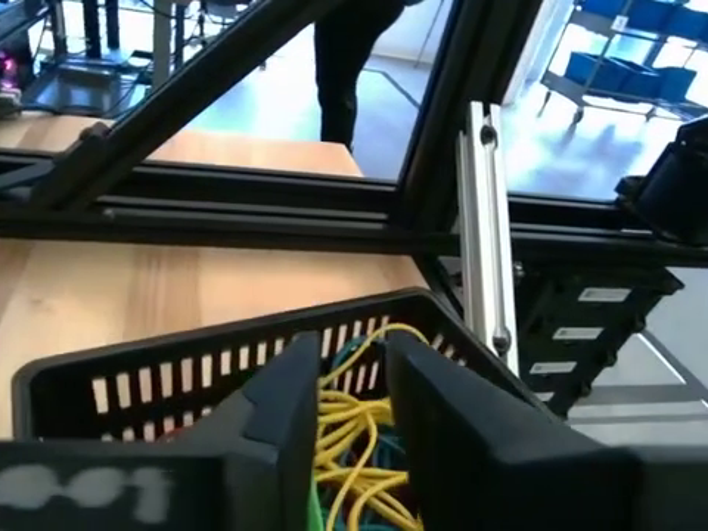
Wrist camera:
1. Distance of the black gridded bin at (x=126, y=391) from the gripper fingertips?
Roughly 9.3 centimetres.
